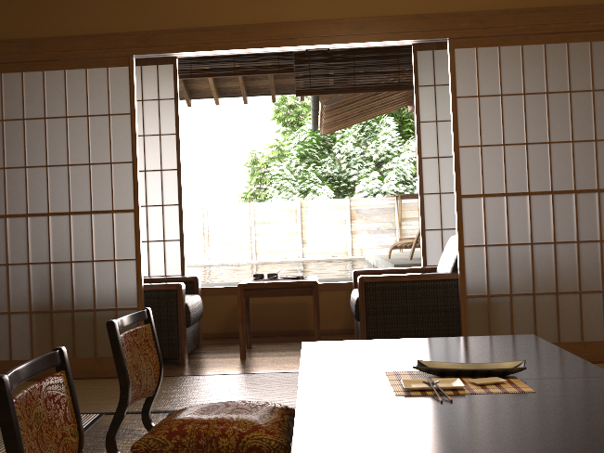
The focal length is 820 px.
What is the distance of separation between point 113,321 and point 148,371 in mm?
419

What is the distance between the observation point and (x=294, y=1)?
16.1ft

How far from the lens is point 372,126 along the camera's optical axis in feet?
58.5

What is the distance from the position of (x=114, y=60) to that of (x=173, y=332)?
5.74ft

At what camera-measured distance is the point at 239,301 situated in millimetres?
5466

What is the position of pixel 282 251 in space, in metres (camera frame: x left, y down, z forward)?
(0.30, 0.38, 12.69)

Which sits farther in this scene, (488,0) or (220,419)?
(488,0)

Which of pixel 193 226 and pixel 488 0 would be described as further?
pixel 193 226

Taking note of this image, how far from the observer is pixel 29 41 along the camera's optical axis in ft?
16.1

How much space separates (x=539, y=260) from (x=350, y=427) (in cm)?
648

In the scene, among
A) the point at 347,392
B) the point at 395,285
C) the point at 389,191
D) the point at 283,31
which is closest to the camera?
the point at 347,392

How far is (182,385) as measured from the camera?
459 cm

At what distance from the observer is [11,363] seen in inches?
195

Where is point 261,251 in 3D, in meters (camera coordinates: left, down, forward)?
(0.63, 0.38, 12.70)

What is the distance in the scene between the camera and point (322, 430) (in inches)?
80.4

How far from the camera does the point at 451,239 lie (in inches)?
230

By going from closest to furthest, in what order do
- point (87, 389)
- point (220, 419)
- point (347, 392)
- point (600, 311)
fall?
point (347, 392) → point (220, 419) → point (87, 389) → point (600, 311)

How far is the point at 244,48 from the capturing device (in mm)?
4905

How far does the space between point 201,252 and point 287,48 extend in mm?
8032

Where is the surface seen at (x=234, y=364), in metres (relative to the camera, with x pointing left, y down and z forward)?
(0.43, 0.88, 5.26)

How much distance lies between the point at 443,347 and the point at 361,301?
195 centimetres

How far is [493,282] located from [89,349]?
384 centimetres

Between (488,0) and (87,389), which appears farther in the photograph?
(488,0)
